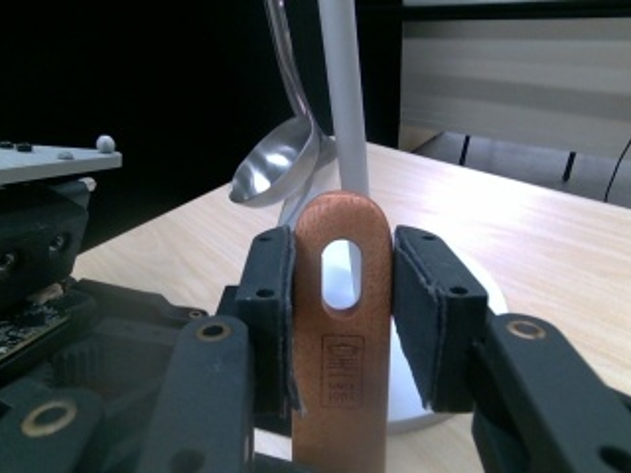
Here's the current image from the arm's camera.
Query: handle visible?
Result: yes
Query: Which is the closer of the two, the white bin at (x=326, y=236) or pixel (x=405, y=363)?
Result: I can't tell, because I don't see any white bin.
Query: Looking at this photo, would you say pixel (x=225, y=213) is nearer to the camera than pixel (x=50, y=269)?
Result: no
